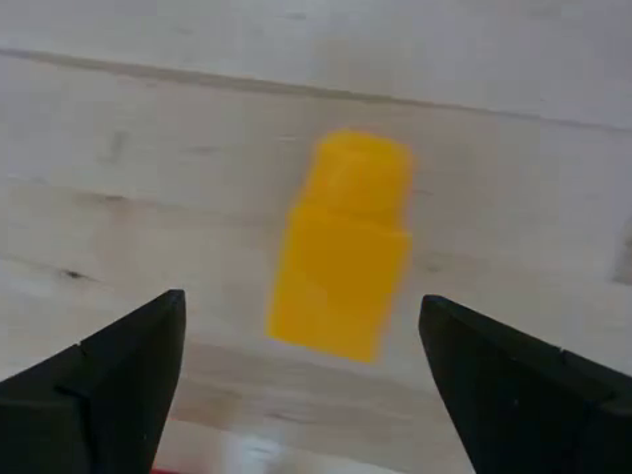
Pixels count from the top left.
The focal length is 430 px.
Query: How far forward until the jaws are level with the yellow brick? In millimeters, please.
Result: 6 millimeters.
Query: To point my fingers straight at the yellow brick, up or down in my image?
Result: Up.
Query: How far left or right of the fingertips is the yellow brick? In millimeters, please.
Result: Right: 10 millimeters.
